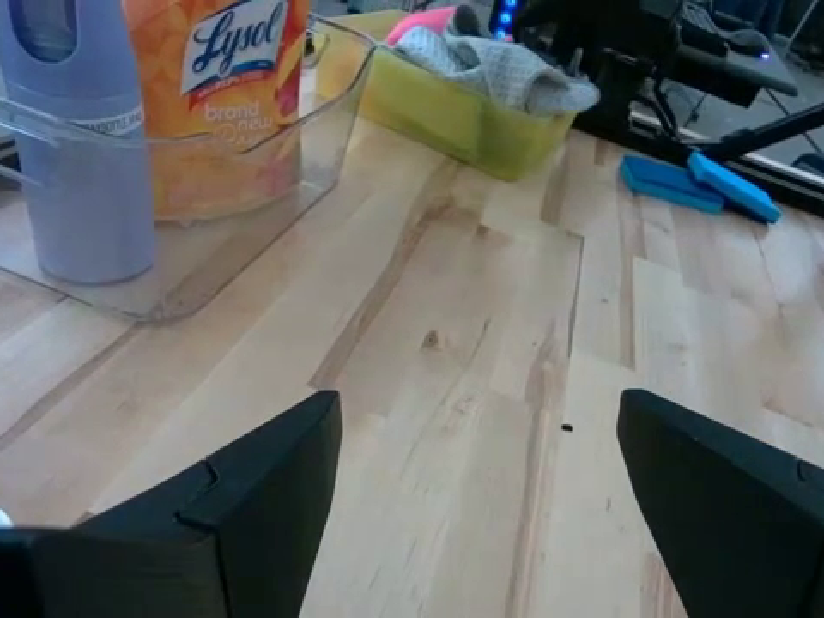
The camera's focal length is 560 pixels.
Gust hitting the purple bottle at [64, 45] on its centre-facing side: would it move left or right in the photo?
Left
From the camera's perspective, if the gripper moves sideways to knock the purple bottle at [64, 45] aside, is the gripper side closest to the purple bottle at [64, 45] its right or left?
Left
